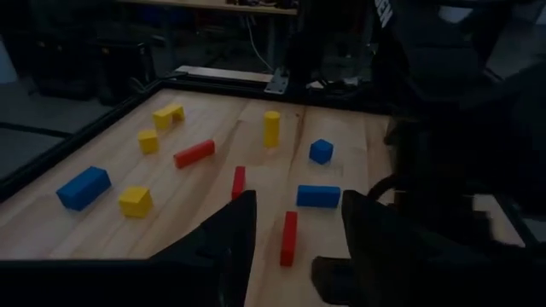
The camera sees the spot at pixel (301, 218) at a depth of 15.4 in.
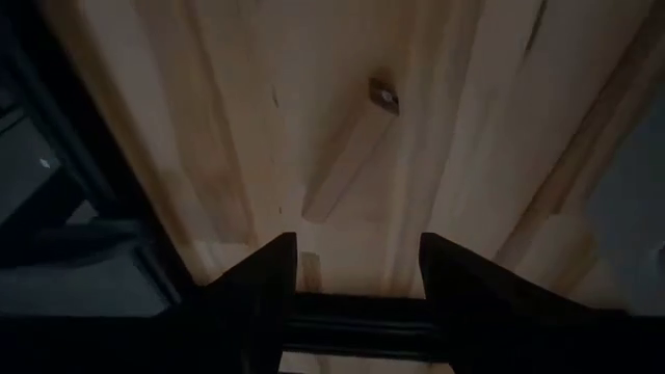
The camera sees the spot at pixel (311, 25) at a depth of 5.3 in.
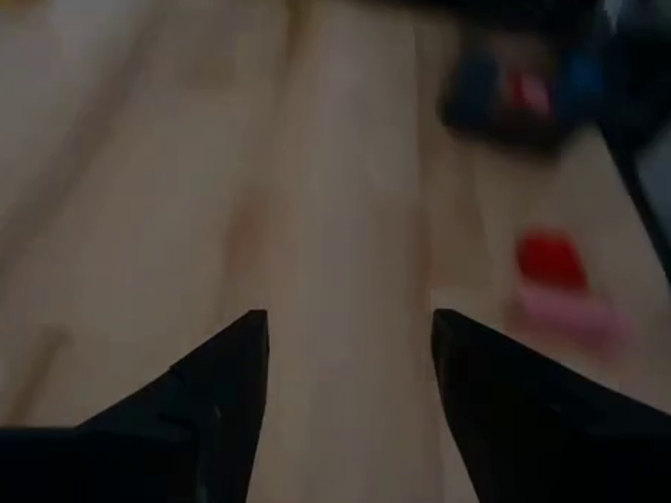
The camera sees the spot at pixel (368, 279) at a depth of 12.9 in.
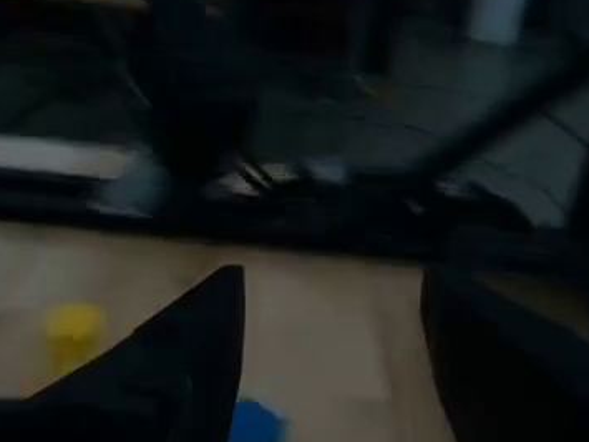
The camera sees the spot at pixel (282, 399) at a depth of 13.3 in.
